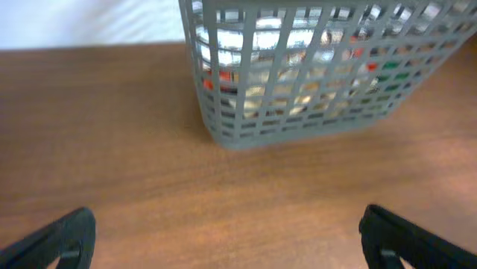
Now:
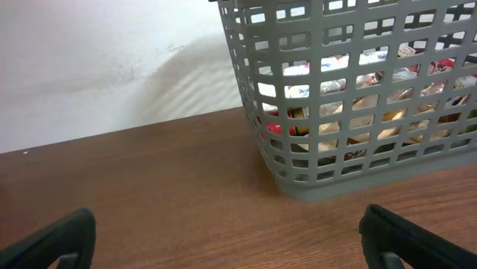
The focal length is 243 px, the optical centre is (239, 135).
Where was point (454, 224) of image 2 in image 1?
[325, 174]
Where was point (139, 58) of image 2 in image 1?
out of view
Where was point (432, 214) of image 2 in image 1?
[315, 167]
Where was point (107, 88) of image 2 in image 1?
out of view
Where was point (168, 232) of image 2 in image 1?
[112, 165]
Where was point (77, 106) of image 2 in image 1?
out of view
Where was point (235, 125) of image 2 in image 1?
[180, 63]
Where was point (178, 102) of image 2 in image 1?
[120, 25]
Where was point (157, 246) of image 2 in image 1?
[103, 178]
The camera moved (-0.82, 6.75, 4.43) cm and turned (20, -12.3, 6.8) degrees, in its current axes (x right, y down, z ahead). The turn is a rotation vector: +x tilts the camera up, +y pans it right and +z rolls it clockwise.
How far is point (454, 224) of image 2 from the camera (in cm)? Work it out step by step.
Same point in image 1: (325, 174)
Lens distortion: small
Corrected for the turn = (325, 174) rotated by (-20, 12.3, -6.8) degrees = (418, 264)
Shift in y = 264 - 224 = 40 px
Pixels from centre = 264 - 135 = 129 px
Depth = (focal length * move down - pixels from centre * move ahead) / shift = (243 * 6.75 - 129 * 4.43) / 40 = (1640.25 - 571.47) / 40 = 1068.78 / 40 = 26.7 cm
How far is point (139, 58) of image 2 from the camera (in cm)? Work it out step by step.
Same point in image 1: out of view, so can't triangulate
Depth by eye ~ 53.9 cm
